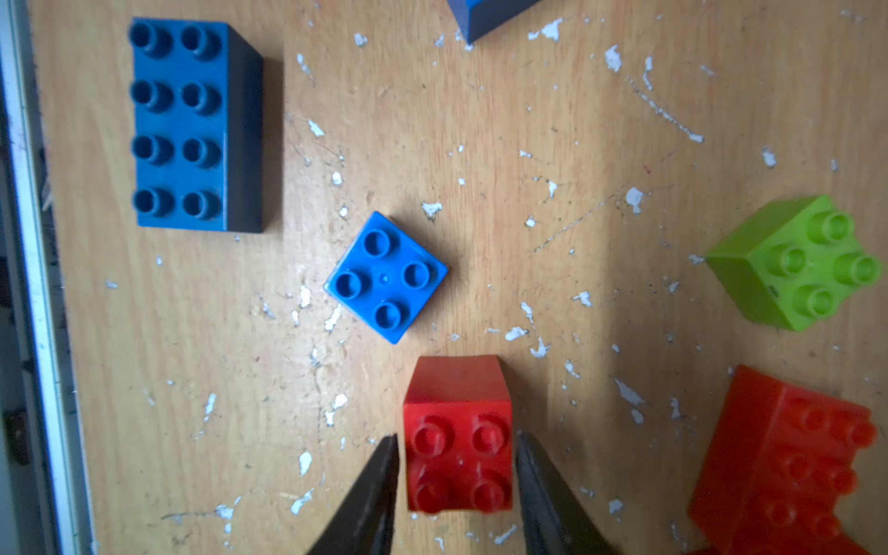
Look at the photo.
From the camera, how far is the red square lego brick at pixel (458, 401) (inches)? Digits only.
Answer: 3.5
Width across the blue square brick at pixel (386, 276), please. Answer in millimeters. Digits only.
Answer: 31
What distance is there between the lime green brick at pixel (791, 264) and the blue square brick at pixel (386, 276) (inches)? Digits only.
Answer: 5.2
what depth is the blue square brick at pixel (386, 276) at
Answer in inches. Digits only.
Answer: 4.1
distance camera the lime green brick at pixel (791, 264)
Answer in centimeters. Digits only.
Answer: 10.1
